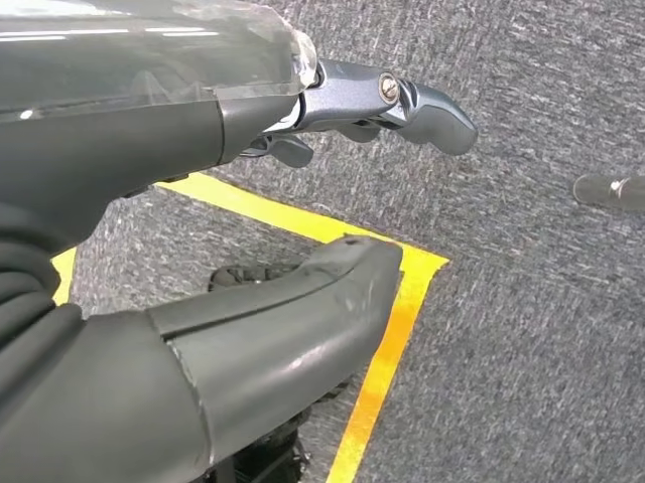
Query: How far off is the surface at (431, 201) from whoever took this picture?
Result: 43.6 centimeters
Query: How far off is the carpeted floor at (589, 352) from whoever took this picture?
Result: 43.4 centimeters
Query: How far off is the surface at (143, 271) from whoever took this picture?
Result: 54.1 centimeters
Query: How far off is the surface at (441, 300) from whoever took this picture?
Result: 46.0 centimeters
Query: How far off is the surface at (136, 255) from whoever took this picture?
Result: 53.7 centimeters
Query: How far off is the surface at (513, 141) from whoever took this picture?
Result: 40.3 centimeters
